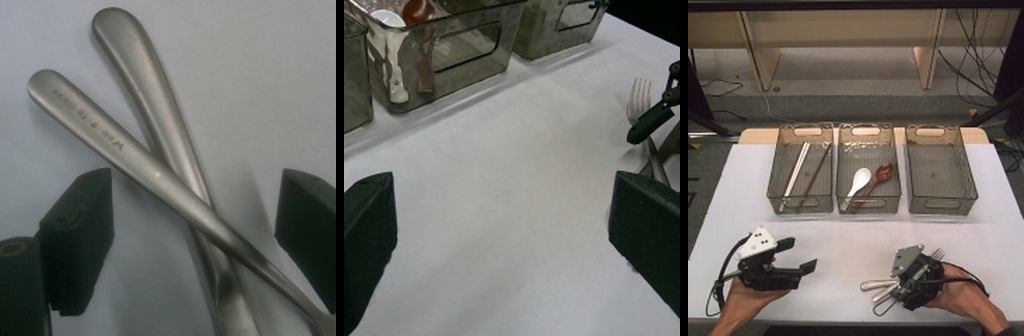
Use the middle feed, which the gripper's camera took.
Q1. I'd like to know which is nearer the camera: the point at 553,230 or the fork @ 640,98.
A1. The point at 553,230 is nearer the lens.

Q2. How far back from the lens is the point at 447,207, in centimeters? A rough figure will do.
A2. Roughly 20 centimeters.

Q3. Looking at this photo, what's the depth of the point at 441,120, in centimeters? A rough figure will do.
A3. It's 26 centimeters away.

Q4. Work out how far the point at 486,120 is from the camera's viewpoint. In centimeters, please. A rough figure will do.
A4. The depth is 28 centimeters.

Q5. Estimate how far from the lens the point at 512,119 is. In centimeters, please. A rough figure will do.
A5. The point at 512,119 sits about 29 centimeters away.

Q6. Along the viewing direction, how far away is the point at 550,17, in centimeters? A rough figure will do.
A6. It's 33 centimeters away.

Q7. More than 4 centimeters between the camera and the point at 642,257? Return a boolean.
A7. true

